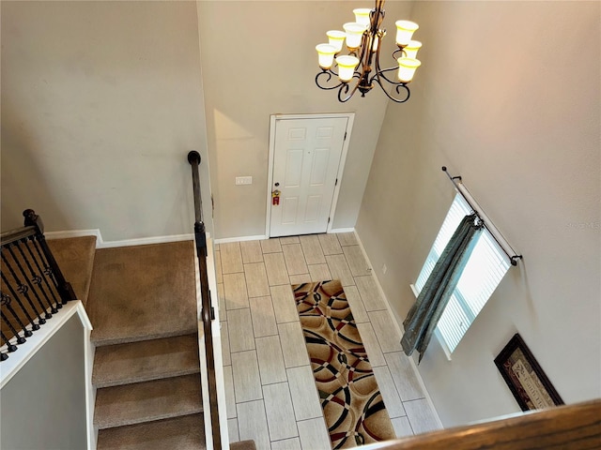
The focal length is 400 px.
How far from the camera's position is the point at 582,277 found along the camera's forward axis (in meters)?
2.40

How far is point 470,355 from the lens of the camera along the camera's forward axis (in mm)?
3539

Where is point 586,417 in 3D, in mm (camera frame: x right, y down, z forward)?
(240, 162, 339)

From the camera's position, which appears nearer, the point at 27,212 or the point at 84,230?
the point at 27,212

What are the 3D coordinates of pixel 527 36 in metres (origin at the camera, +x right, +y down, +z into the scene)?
(1.56, -1.30, 2.77)

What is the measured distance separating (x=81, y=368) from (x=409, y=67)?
3.09 metres

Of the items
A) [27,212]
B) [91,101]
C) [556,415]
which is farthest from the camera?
[91,101]

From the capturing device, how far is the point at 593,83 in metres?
2.30

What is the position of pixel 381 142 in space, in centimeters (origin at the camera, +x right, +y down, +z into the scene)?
(104, -107, 519)

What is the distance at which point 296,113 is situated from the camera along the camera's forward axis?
15.8 ft

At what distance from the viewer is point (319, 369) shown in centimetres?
454

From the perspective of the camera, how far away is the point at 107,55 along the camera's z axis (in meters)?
2.69

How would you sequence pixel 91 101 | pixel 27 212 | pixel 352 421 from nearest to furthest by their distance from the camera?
pixel 27 212 → pixel 91 101 → pixel 352 421

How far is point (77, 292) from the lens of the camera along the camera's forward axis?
3170 millimetres

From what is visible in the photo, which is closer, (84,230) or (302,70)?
(84,230)

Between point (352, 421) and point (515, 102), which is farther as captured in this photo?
point (352, 421)

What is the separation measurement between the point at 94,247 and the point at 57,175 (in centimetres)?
69

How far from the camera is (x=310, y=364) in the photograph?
15.0 feet

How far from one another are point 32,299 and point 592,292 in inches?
145

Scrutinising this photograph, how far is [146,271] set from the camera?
3.61 metres

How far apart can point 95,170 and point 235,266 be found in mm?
2681

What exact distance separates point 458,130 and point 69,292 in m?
3.38

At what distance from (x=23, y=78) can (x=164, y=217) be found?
4.86ft
